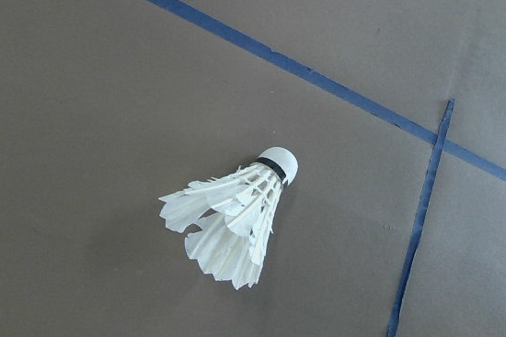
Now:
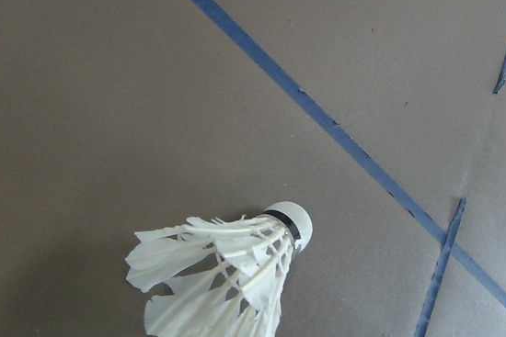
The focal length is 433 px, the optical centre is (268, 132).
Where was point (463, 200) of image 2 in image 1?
[451, 101]
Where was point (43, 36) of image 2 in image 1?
[60, 74]
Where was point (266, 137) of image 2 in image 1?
[249, 98]
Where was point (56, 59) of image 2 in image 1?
[74, 88]
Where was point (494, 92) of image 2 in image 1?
out of view
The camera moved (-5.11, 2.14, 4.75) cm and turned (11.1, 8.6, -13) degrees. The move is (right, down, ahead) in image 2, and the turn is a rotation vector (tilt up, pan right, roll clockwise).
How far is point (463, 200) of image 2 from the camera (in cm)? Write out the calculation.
Same point in image 1: (451, 101)
Lens distortion: small
Corrected for the turn = (451, 101) rotated by (-11.1, -8.6, 13) degrees = (374, 218)
Shift in x = 374 - 463 = -89 px
Pixels from centre = 374 - 268 = 106 px
Depth = (focal length * move right - pixels from centre * move ahead) / shift = (433 * (-5.11) - 106 * 4.75) / (-89) = (-2212.63 - 503.5) / (-89) = -2716.13 / (-89) = 30.5 cm
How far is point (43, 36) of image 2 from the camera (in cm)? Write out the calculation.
Same point in image 1: (60, 74)
Lens distortion: small
Corrected for the turn = (60, 74) rotated by (-11.1, -8.6, 13) degrees = (-11, 100)
Shift in y = 100 - 36 = 64 px
Pixels from centre = 100 - 132 = -32 px
Depth = (focal length * move down - pixels from centre * move ahead) / shift = (433 * 2.14 - (-32) * 4.75) / 64 = (926.62 - (-152)) / 64 = 1078.62 / 64 = 16.9 cm
